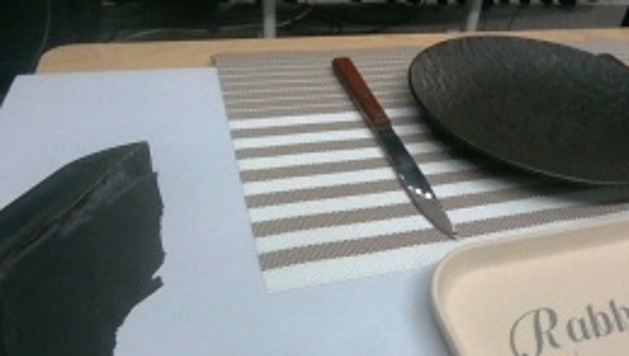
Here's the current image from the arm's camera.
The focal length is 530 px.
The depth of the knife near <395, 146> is 33.7 centimetres.
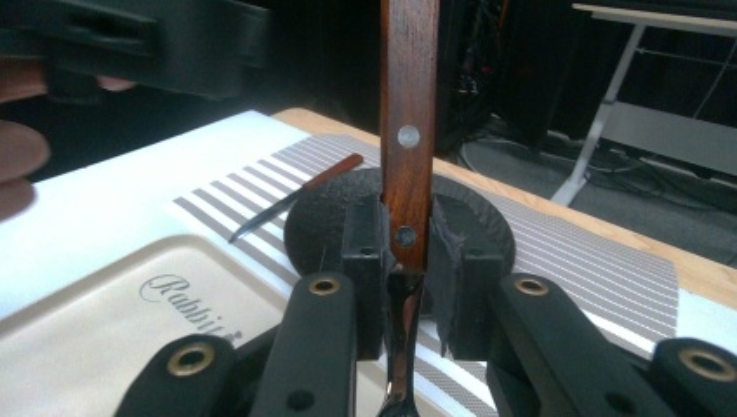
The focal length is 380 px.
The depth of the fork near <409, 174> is 8.6 centimetres.
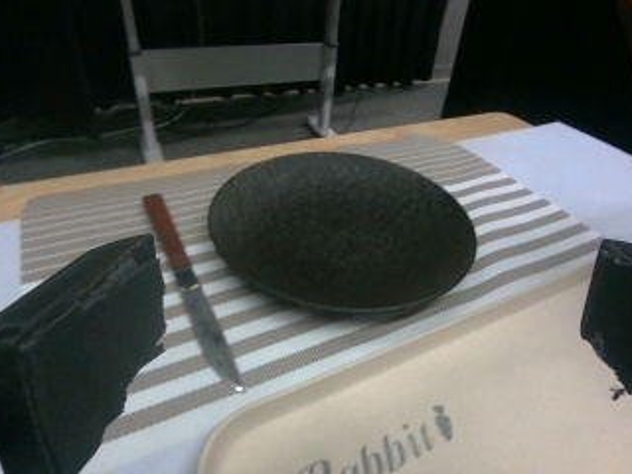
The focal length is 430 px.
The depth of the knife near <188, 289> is 29.0 centimetres.
